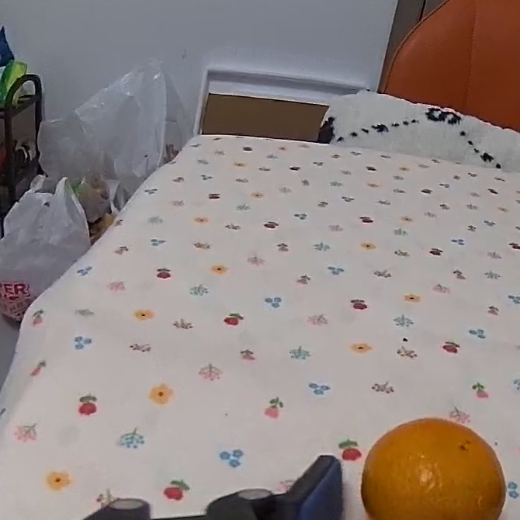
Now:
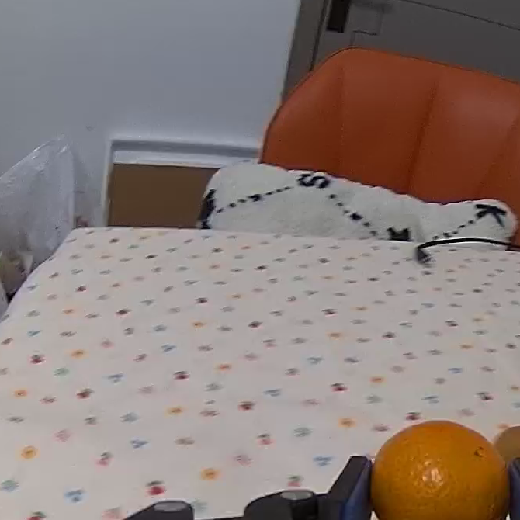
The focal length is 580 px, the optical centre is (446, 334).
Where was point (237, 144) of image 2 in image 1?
[342, 82]
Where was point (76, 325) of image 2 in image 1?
[210, 237]
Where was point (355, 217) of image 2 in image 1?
[486, 158]
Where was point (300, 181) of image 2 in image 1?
[428, 115]
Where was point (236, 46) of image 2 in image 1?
out of view
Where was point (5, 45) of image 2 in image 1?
out of view
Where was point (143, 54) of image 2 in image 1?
out of view
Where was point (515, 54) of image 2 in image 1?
out of view
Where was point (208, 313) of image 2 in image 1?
[377, 234]
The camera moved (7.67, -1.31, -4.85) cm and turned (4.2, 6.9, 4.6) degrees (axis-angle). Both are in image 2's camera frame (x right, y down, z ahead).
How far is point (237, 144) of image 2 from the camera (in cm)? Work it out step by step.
Same point in image 1: (342, 82)
Lens distortion: too large to triangulate
Estimated depth ≈ 152.9 cm
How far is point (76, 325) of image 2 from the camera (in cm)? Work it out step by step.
Same point in image 1: (210, 237)
Lens distortion: too large to triangulate
Estimated depth ≈ 30.2 cm
